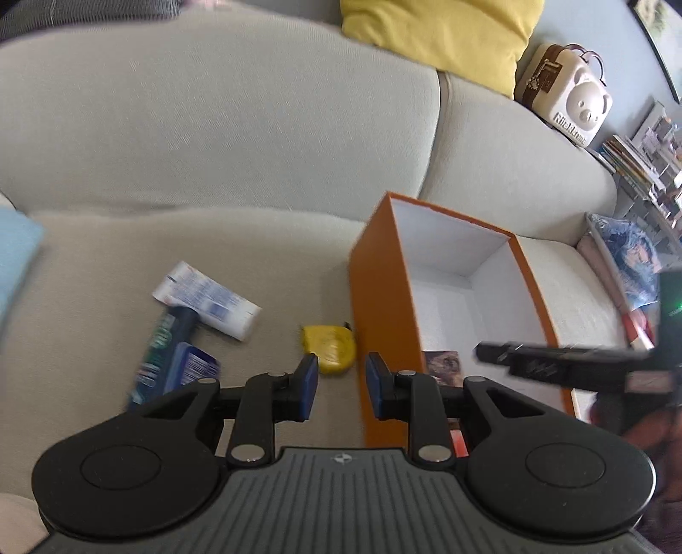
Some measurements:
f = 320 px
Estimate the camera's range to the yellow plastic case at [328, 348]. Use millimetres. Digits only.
321

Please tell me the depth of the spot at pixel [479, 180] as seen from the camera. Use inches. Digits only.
23.6

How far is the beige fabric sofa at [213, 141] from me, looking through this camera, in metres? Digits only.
0.390

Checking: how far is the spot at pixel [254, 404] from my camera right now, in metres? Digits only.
0.078

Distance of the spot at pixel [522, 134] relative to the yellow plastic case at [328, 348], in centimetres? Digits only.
64.6

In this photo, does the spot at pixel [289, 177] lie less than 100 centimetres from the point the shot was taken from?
yes

